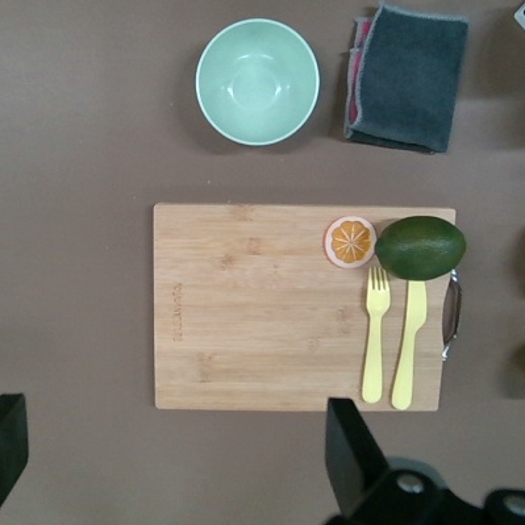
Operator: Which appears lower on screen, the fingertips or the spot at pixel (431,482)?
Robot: In the photo, the spot at pixel (431,482) appears lower than the fingertips.
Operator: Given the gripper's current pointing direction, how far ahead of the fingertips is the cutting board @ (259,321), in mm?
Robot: Along the tool axis, the cutting board @ (259,321) sits beyond the tool tip by 398mm.
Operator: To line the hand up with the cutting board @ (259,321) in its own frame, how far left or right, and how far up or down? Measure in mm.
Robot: Aligning the claw with the cutting board @ (259,321) in the end effector's frame takes 65mm right and 96mm down.
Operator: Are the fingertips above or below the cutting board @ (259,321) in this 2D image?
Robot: The fingertips appear below the cutting board @ (259,321) in the 2D image.
